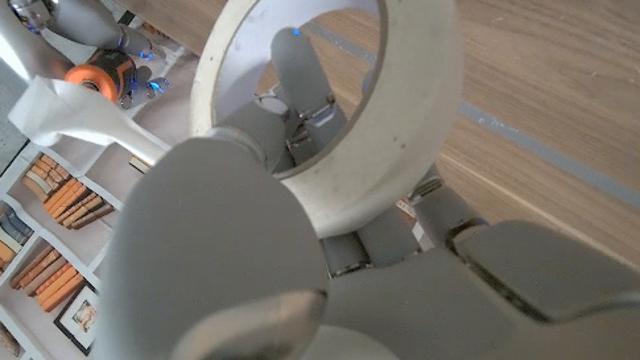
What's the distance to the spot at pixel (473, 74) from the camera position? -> ~32.2cm
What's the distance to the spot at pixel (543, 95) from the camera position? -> ~29.8cm
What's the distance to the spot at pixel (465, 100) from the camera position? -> ~35.3cm
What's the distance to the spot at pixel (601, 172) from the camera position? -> ~32.5cm
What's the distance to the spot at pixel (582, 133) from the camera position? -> ~30.6cm
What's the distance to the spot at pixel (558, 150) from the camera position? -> ~33.4cm
